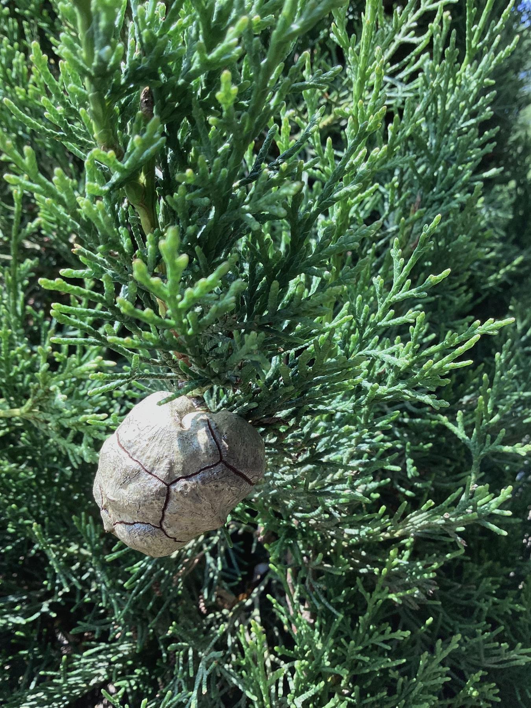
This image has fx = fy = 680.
closer to camera (the point at column 312, row 388 vs the point at column 151, row 50): the point at column 151, row 50
the mature brown cone located at column 174, row 472 camera distance: 12 cm
the point at column 151, row 50–the mature brown cone located at column 174, row 472 distance: 7 cm
